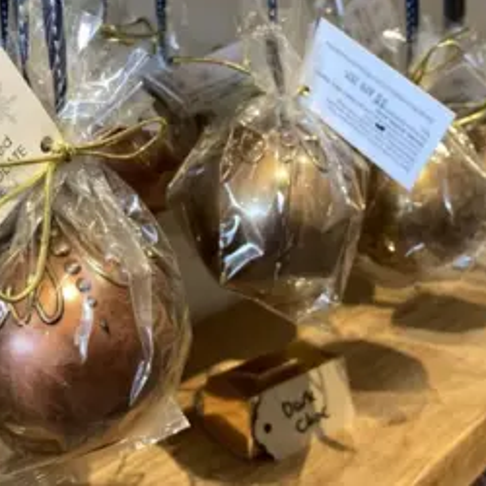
**Question:** Is pixel (455, 162) further away from the camera than the gold ribbon @ (47, 183)? Write 1 for yes and 0 for no.
**Answer:** 1

**Question:** Estimate the camera's range to the handwritten sign. Reply in plain English.
**Answer:** I'd estimate 694 mm.

**Question:** Pixel (55, 100) is how far from the camera? Reply in plain English.
**Answer:** The depth is 557 mm.

**Question:** For my depth test, please say which of pixel (51, 80) and the clear cellophane wrap @ (432, 203) is the farther object. Reply in plain English.
**Answer:** It would be the clear cellophane wrap @ (432, 203).

